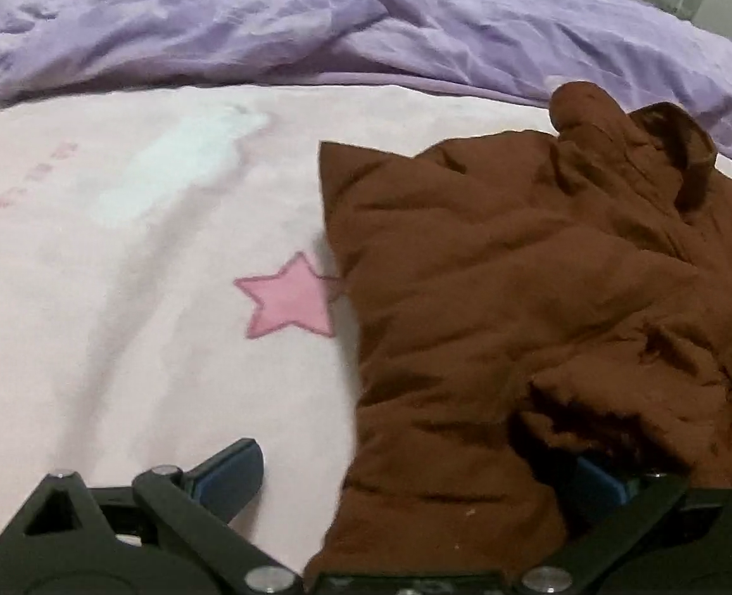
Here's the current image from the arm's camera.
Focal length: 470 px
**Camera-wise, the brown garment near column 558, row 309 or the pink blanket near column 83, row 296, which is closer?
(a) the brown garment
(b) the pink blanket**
(a) the brown garment

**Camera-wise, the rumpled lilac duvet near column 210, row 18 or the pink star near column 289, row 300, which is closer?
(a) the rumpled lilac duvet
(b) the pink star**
(b) the pink star

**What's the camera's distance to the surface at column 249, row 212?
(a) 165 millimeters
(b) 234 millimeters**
(b) 234 millimeters

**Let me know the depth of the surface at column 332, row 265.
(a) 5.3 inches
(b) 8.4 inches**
(b) 8.4 inches

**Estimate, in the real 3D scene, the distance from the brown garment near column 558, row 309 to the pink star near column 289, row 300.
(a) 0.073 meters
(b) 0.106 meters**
(b) 0.106 meters

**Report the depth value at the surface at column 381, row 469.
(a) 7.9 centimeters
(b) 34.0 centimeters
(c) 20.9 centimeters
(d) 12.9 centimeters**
(d) 12.9 centimeters

